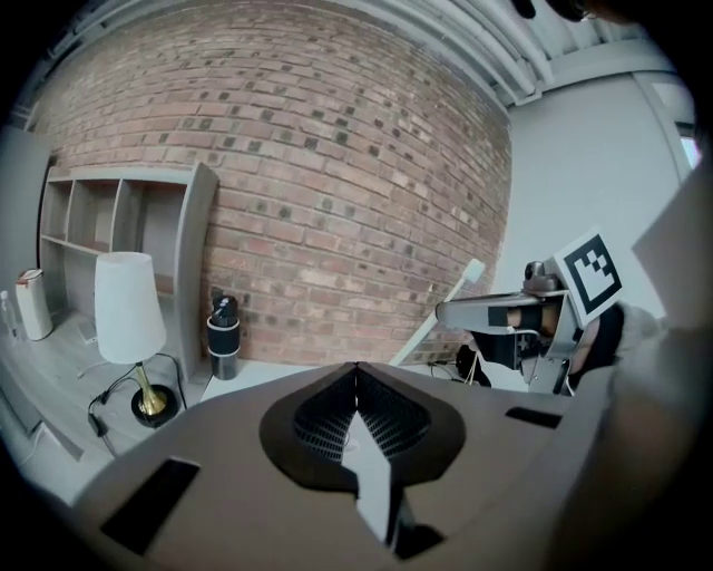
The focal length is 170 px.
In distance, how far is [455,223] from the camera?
66.1 centimetres

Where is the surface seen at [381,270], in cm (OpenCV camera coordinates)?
(9.5, -5.0, 59.8)

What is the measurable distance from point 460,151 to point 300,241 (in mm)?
826

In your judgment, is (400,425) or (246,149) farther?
(246,149)

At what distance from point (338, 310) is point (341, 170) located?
46.5 cm

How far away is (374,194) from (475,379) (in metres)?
0.960

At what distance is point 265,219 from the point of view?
43.9 cm

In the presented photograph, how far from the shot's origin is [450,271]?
71.4 centimetres

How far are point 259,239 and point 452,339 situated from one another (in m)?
1.020

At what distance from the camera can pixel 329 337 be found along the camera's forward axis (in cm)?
59.5

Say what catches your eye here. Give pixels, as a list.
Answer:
- toothbrush [421,334]

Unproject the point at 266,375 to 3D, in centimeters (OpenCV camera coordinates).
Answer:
(-29.3, 30.2, 48.2)

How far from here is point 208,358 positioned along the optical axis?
0.453 m

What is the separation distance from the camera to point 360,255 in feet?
1.834

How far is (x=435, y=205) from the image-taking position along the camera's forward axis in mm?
607

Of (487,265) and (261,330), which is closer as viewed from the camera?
(261,330)

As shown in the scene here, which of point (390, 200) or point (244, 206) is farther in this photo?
point (390, 200)

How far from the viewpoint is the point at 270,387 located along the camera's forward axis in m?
0.066
